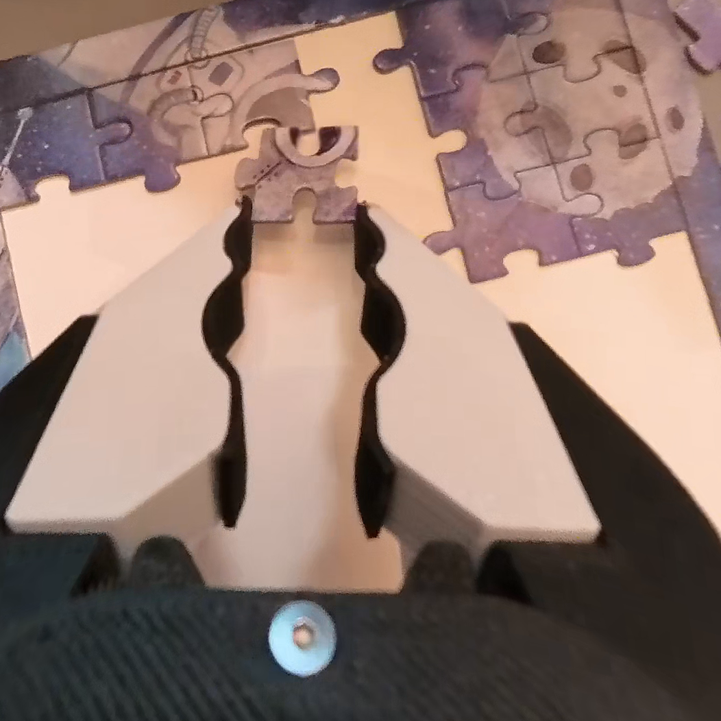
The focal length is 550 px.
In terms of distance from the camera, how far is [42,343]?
0.15 meters

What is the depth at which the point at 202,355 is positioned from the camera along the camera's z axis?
8.5 centimetres

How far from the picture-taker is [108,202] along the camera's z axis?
0.15m

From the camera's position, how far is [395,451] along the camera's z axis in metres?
0.08

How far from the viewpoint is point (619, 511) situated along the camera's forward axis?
2.87 inches

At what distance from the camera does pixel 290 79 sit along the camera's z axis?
146 millimetres

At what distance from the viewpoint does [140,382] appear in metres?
0.08

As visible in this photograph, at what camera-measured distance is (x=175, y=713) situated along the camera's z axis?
5.0cm
